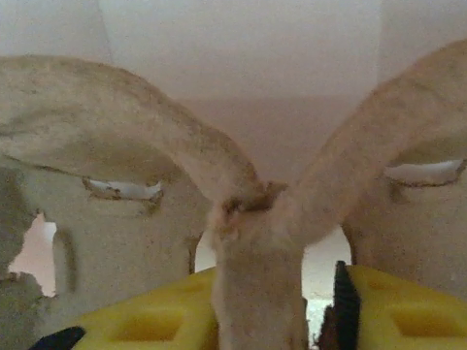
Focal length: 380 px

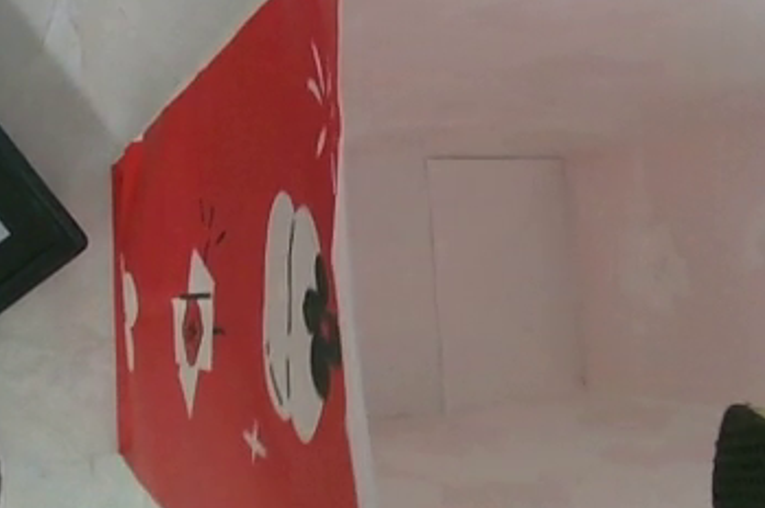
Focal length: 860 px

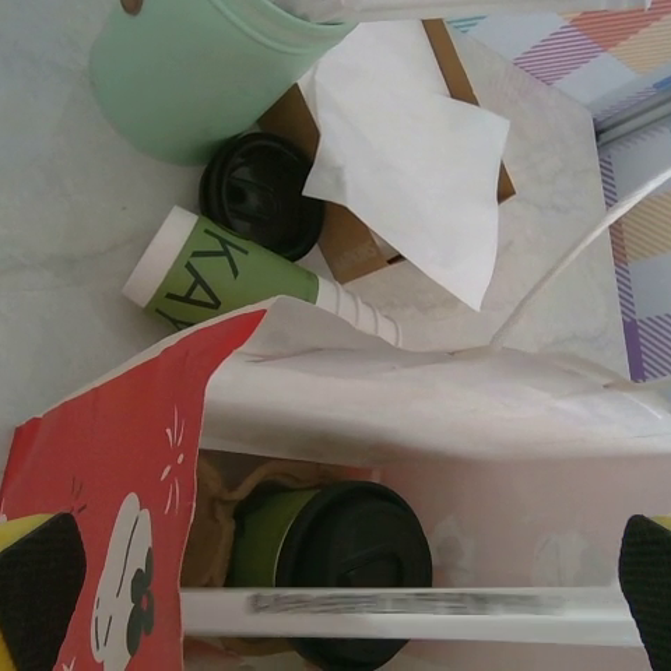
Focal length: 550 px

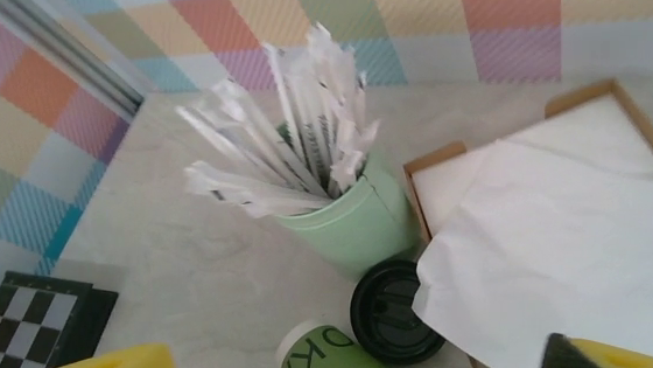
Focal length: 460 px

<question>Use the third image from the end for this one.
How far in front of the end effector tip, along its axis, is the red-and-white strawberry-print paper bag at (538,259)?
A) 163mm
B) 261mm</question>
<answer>B) 261mm</answer>
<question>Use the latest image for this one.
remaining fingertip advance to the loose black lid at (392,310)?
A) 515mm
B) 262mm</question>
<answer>B) 262mm</answer>
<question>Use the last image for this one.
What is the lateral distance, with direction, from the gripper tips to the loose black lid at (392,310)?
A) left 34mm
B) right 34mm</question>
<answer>B) right 34mm</answer>
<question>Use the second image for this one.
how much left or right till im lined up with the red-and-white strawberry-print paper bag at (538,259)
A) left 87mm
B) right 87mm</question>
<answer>B) right 87mm</answer>
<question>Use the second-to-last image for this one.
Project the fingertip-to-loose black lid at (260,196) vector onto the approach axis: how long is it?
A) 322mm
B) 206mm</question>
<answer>A) 322mm</answer>
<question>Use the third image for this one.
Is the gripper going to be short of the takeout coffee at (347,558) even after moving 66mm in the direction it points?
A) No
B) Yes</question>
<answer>B) Yes</answer>
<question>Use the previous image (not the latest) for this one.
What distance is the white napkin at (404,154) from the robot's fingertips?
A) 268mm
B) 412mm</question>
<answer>B) 412mm</answer>
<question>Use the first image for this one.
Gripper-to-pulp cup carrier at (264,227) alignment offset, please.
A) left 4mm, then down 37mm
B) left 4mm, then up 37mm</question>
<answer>B) left 4mm, then up 37mm</answer>
